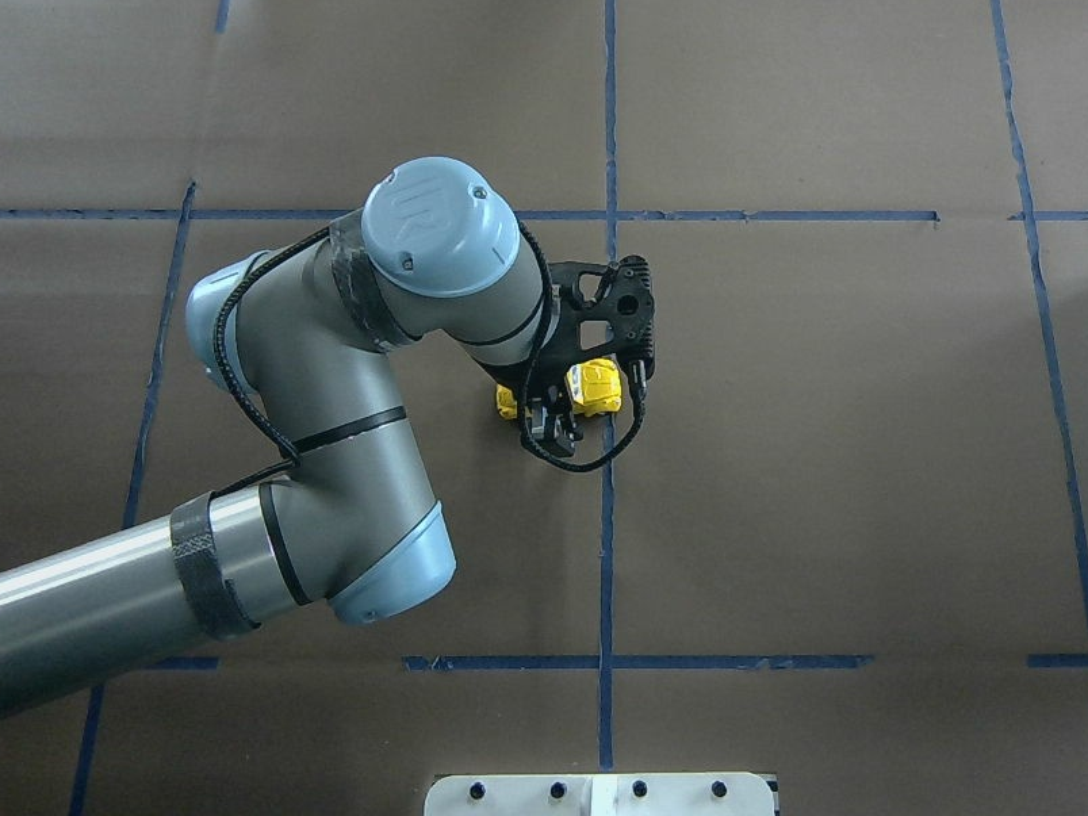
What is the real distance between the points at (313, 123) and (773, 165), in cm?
45.4
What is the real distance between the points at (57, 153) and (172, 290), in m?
0.200
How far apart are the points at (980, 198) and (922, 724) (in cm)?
47.6
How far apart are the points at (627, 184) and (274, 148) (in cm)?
34.7
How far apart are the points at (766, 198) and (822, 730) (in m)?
0.468
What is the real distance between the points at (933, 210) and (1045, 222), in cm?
10.7
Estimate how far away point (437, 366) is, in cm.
84.8
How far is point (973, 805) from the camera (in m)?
0.721
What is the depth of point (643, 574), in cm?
78.5
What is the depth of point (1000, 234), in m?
0.894
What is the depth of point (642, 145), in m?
0.928
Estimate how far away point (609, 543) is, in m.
0.789
